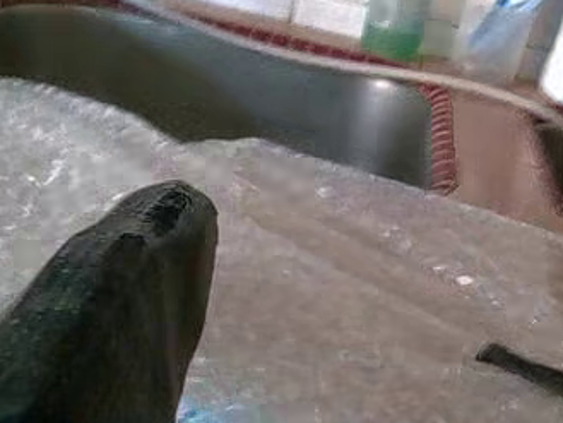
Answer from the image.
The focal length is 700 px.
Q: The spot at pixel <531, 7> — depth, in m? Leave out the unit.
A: 0.596
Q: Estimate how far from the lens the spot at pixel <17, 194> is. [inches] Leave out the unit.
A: 10.7
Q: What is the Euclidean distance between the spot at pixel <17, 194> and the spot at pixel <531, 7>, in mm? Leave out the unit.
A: 491
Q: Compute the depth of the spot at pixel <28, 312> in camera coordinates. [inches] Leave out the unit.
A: 2.8
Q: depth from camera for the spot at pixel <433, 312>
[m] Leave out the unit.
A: 0.249
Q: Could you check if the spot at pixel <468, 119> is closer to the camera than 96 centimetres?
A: Yes.
